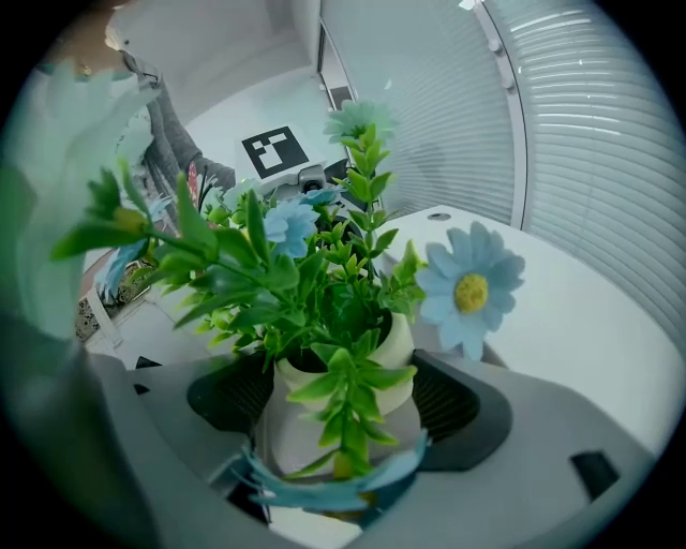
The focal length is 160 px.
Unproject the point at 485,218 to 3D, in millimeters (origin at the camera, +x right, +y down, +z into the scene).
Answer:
(374, -144, 338)

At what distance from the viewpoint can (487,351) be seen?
0.355 ft

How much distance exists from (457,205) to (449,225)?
0.303 m

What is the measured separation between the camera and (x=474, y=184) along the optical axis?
419mm

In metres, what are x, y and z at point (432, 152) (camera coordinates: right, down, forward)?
(0.368, -0.495, 0.532)

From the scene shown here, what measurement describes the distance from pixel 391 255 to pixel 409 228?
16.7 cm

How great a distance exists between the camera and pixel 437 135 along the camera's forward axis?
17.95 inches

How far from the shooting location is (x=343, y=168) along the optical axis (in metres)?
0.803

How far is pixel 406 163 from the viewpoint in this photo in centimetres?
74.1

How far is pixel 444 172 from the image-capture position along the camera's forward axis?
1.727 ft

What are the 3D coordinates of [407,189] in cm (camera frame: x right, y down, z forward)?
(37.5, -48.5, 85.1)

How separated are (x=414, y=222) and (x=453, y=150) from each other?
1.135ft

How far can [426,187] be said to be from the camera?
26.89 inches

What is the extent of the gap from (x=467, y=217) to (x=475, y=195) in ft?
0.562

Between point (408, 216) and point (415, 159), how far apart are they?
0.434 metres

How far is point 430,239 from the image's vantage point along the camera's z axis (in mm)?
324

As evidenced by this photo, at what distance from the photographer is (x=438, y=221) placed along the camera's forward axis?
390 mm
